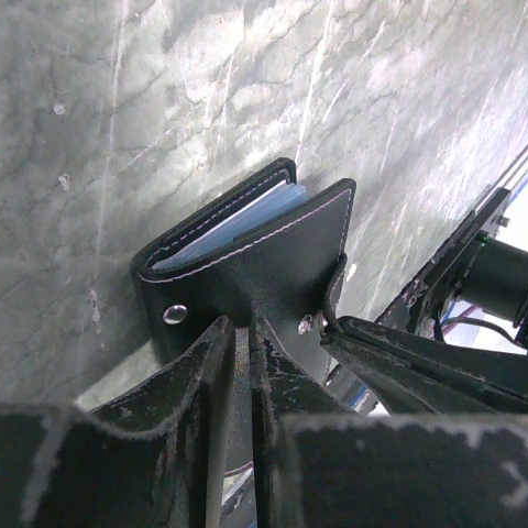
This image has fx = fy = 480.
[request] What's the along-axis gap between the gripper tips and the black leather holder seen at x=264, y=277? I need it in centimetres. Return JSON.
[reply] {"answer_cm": 1.0}
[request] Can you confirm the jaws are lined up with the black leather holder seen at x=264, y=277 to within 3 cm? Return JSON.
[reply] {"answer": true}
